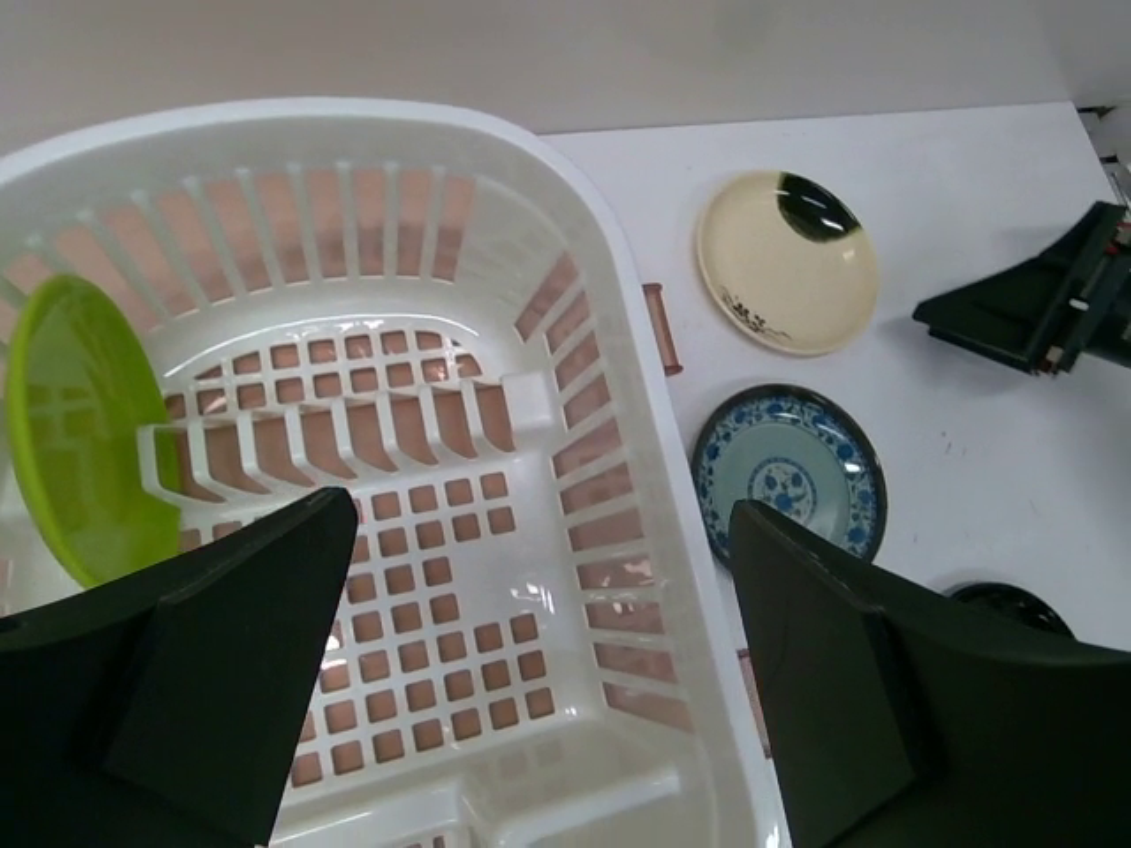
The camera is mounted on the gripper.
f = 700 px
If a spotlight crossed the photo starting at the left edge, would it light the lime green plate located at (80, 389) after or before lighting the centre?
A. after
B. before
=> B.
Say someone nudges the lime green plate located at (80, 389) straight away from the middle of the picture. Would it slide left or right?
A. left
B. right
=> A.
